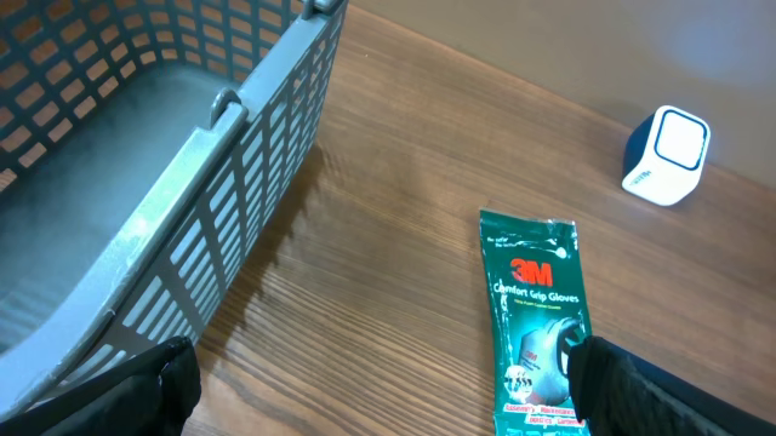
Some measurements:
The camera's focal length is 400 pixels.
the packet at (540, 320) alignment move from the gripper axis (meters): 0.173 to the right; 0.232 down
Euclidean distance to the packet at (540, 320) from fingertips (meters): 0.406
